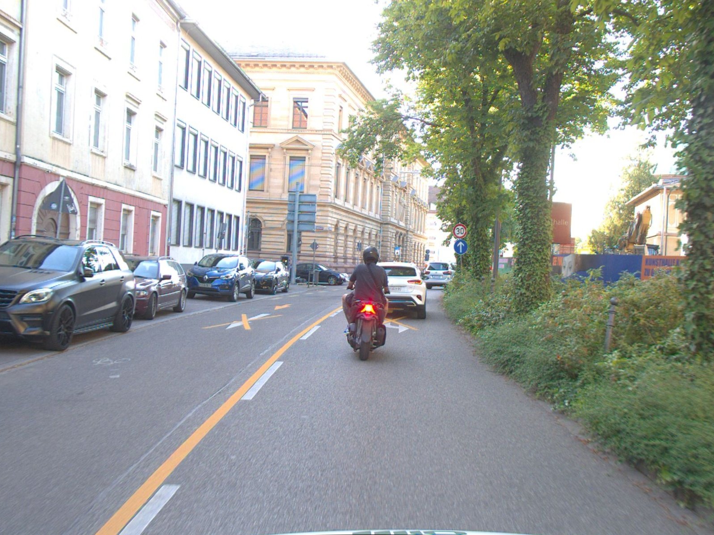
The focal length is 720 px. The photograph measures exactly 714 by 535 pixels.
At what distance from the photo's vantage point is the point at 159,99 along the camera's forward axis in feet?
99.4

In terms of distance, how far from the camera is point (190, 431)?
633cm

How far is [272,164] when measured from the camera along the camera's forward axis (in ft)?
190

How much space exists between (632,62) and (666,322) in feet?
11.2

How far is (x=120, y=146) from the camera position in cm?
2611

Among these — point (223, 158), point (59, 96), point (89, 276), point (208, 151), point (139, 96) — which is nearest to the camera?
point (89, 276)

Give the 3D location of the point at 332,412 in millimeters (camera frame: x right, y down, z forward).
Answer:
(-246, 1365, 7122)

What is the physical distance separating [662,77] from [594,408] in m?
2.89

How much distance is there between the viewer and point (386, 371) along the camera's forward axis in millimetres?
9951

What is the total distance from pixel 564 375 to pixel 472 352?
158 inches

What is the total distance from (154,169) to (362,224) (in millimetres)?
40130

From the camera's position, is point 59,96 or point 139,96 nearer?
point 59,96

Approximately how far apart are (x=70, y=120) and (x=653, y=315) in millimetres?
18697

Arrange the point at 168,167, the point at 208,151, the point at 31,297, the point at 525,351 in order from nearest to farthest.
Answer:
the point at 525,351 → the point at 31,297 → the point at 168,167 → the point at 208,151

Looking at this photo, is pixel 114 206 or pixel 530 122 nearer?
pixel 530 122

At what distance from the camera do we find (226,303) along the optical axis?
2373cm

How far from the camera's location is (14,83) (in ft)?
61.9

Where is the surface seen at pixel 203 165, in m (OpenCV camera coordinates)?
(-7.90, -5.01, 37.17)

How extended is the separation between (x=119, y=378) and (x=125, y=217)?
19.3m

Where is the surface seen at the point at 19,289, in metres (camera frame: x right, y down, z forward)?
(-5.03, 0.30, 10.85)

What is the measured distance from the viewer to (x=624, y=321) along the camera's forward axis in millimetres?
9150

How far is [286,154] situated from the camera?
5780 centimetres

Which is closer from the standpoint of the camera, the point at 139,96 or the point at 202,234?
the point at 139,96
